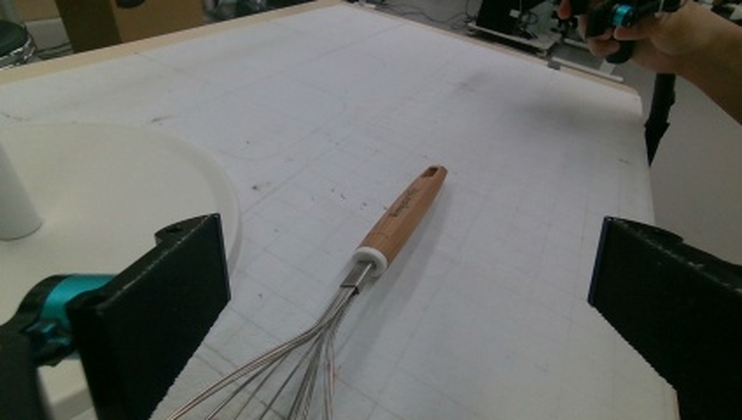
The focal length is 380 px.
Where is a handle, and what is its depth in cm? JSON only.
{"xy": [387, 237], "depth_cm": 20.6}
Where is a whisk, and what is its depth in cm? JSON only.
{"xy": [258, 389], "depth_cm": 15.9}
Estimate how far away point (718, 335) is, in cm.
6.0
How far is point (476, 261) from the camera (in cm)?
23.6
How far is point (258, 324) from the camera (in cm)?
18.1
